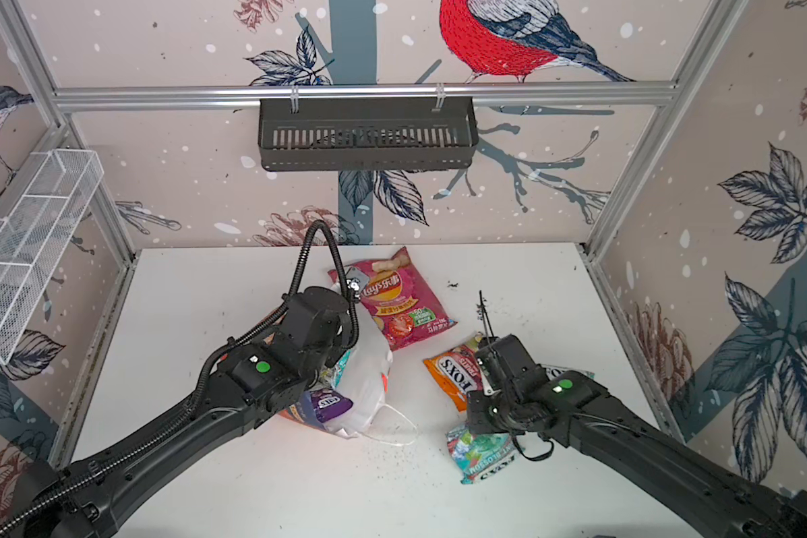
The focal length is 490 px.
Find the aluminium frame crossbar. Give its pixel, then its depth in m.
(62, 100), 0.942 m
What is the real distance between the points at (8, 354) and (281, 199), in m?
0.67
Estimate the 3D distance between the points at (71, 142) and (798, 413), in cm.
132.6
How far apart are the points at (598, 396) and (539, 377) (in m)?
0.08
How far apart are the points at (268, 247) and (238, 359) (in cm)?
74.4
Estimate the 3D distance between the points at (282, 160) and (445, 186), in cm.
42.0
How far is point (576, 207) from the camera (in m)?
1.19
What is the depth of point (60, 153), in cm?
92.5
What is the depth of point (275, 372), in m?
0.55
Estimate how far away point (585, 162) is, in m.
1.09
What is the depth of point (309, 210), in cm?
119.7
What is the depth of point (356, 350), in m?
0.93
